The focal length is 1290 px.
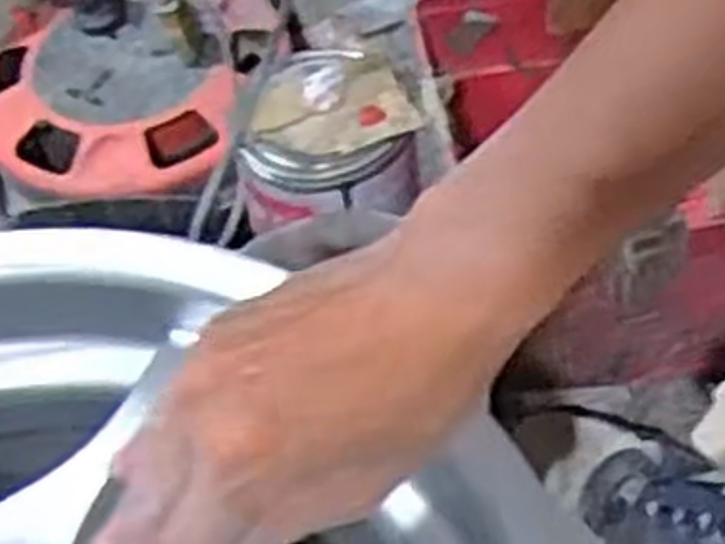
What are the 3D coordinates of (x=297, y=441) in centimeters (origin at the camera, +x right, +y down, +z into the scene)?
(-1.9, 5.1, 38.8)

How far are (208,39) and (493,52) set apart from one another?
0.175m

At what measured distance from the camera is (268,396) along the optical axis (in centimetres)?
38.2

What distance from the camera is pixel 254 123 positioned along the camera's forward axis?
0.711 metres

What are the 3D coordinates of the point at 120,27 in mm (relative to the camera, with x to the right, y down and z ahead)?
(-154, -155, 821)

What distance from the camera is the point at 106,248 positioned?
0.536 metres

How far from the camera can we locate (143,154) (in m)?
0.762

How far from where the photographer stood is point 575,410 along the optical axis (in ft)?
2.300

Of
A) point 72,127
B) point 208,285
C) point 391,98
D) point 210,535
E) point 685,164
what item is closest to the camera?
point 685,164

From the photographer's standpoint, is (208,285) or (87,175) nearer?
(208,285)

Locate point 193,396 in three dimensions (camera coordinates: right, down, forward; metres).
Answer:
(-0.051, 0.038, 0.394)

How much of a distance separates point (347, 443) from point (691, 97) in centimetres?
14.6

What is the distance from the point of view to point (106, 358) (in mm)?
558

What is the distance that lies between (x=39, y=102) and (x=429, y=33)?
244 mm

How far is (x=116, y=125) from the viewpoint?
30.33 inches

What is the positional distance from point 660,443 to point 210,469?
35.7 centimetres

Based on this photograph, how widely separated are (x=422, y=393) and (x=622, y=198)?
0.277 ft

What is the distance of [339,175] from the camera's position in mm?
682

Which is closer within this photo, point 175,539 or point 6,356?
point 175,539

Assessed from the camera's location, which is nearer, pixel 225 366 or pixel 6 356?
pixel 225 366

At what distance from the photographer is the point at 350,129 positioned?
0.705 m

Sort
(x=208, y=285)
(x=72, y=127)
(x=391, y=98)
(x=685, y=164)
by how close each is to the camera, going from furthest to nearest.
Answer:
(x=72, y=127), (x=391, y=98), (x=208, y=285), (x=685, y=164)

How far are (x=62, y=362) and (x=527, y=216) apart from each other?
0.861 feet
